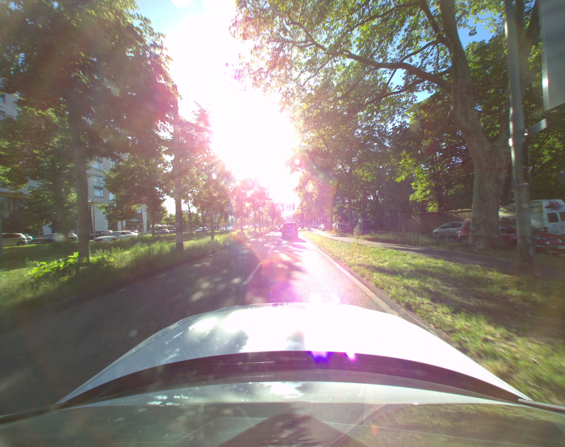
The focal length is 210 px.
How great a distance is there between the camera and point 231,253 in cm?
1179

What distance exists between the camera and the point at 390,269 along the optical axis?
5.90 m

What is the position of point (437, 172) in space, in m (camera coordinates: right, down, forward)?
(15.11, -4.89, 21.15)

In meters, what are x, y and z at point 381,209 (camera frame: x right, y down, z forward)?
(21.00, -2.72, 46.91)

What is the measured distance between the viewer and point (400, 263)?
265 inches

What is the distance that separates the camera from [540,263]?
6.30 m

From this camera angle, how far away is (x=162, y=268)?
23.1 feet

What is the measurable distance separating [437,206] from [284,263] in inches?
1105

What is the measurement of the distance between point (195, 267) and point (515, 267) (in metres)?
9.36

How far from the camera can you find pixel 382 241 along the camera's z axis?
13950 millimetres

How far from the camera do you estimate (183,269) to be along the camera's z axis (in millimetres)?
7547

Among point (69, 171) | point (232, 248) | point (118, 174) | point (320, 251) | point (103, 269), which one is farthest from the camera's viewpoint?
point (118, 174)

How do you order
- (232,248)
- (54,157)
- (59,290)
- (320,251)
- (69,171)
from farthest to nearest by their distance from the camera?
(69,171)
(232,248)
(320,251)
(54,157)
(59,290)

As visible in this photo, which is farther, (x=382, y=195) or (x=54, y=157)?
(x=382, y=195)

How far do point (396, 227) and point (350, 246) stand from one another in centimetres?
2767

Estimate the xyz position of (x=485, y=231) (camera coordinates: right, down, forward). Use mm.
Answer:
(7726, 369, 8224)

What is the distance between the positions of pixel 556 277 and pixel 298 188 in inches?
1567

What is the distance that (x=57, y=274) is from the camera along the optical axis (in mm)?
5164

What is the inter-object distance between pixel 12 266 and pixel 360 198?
56681 mm

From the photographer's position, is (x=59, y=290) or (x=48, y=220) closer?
(x=59, y=290)

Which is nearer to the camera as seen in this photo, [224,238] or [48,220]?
[224,238]

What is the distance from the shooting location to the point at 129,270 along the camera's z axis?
6.18 metres

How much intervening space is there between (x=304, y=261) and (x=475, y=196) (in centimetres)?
739
